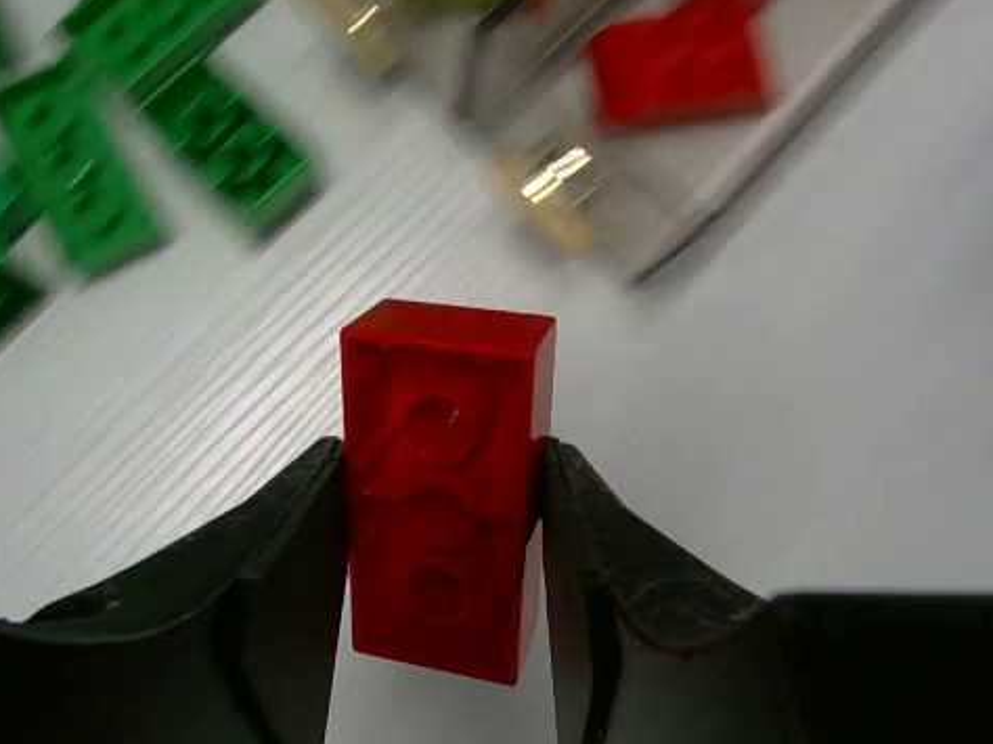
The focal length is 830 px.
The true width of the small green plastic brick @ (76, 172) is 28mm.
The span of the small green plastic brick @ (76, 172) along its longest direction is 67mm.
